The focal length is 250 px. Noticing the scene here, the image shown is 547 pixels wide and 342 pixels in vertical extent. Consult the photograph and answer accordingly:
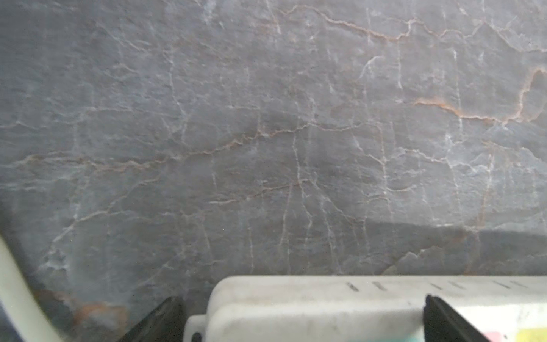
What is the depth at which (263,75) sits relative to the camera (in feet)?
0.38

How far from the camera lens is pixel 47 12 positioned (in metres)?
0.10

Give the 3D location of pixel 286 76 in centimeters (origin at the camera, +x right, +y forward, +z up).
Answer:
(0.7, 11.7, 4.1)

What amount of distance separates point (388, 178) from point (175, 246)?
10.2 cm

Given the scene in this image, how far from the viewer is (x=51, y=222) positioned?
10.1cm

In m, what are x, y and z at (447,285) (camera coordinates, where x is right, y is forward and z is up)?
(0.083, 0.112, -0.051)

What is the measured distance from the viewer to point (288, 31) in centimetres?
11.8

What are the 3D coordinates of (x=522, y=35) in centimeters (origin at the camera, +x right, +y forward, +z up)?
(16.3, 14.4, 8.3)

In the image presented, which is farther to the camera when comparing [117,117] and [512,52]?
[512,52]

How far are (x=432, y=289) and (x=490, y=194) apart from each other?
77 millimetres

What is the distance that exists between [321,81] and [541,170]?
0.516 feet

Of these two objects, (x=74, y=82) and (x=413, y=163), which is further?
(x=413, y=163)

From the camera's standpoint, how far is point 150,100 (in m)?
0.11

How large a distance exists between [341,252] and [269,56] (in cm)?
9.2

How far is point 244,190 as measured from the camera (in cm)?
11.3

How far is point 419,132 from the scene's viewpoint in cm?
12.9

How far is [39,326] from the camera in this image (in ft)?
0.33

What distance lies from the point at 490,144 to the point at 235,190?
0.15m

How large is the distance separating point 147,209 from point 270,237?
0.05m

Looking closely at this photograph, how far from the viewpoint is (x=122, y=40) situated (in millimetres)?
106

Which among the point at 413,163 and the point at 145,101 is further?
the point at 413,163
